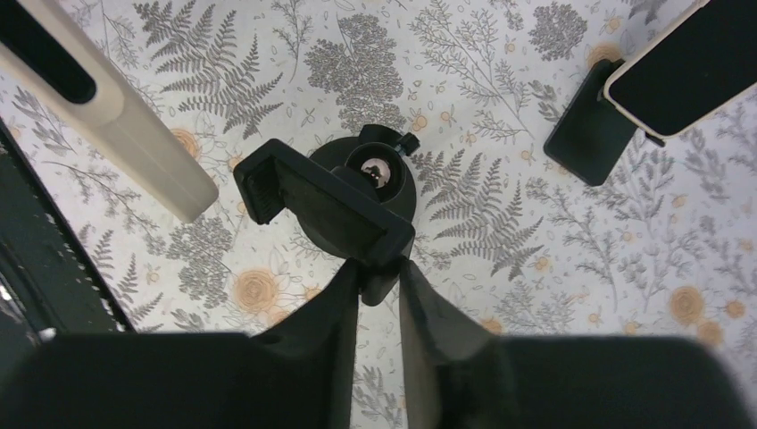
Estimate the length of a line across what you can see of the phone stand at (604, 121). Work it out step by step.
Physical span ≈ 7.1 cm
Edge pixels: (571, 101), (631, 138)
Span in the image = √((631 - 571)² + (138 - 101)²) = 70 px
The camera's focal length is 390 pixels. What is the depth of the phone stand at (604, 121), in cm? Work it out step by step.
Distance = focal length × physical span / span in the image = 390 × 7.1 / 70 = 39.6 cm
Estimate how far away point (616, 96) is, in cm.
31.7
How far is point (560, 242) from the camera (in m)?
0.384
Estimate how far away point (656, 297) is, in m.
0.393
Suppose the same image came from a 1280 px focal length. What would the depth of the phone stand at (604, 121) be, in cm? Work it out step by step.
Distance = focal length × physical span / span in the image = 1280 × 7.1 / 70 = 129.8 cm
